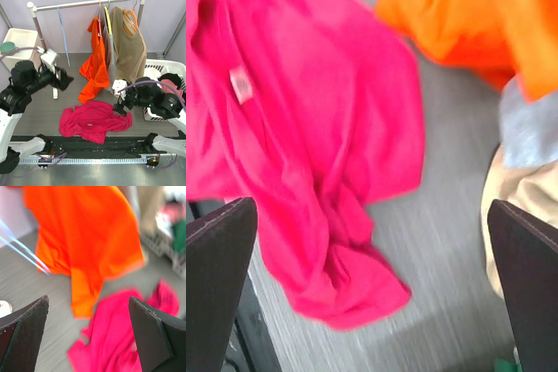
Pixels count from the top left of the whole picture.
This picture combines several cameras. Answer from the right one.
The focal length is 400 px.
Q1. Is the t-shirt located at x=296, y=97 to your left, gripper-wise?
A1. Yes.

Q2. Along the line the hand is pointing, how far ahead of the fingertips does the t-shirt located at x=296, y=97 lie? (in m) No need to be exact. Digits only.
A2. 0.22

